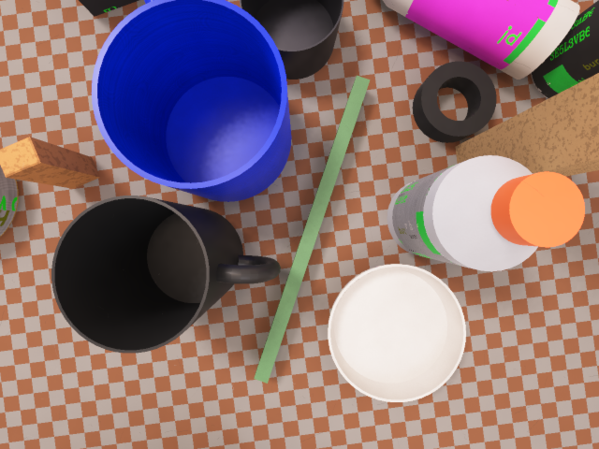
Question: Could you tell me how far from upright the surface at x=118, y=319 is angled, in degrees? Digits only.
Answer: 0

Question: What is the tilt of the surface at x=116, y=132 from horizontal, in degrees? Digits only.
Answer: 90

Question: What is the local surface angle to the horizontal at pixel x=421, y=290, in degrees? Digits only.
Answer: 0

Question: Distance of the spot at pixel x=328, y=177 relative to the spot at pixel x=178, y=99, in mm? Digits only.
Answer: 131

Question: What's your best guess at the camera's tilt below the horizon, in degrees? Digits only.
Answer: 90

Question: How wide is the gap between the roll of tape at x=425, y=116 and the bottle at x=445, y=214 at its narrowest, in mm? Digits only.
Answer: 30

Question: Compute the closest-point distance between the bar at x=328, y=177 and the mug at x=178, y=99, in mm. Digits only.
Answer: 30

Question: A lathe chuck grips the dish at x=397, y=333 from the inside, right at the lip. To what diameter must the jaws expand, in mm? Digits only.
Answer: 95

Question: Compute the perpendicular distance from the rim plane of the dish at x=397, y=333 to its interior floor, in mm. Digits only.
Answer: 16

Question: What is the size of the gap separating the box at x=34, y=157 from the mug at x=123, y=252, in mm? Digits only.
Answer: 58

